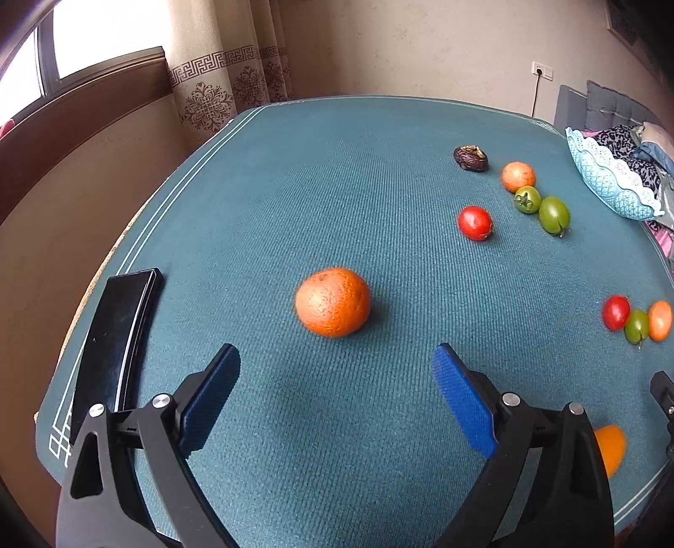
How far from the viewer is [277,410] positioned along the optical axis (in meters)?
0.12

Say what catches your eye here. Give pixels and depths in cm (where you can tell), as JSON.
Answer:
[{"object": "small red tomato", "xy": [474, 223], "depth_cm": 16.7}, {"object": "wrinkled dark fruit", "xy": [471, 158], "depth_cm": 23.0}, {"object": "flat black phone-like slab", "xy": [115, 354]}]

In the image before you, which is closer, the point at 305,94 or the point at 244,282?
the point at 244,282

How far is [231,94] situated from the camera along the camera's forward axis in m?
0.51

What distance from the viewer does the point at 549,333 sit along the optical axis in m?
0.13

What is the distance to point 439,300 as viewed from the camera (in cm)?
15.3

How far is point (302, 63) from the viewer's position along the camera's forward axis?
1.05 m

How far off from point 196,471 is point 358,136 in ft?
1.23

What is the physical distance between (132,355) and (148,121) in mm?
558

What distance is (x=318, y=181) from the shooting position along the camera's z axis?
9.48 inches

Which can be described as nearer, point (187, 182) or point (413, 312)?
point (413, 312)

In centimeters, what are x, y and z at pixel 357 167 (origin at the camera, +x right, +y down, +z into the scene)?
(2.4, -11.3, 25.3)

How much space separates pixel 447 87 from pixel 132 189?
5.004 ft

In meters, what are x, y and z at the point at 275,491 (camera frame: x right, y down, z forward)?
(-0.029, 0.106, 0.093)

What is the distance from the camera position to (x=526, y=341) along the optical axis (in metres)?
0.13

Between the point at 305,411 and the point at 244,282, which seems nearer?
the point at 305,411

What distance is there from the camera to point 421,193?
0.717 feet

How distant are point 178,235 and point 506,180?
0.33 meters
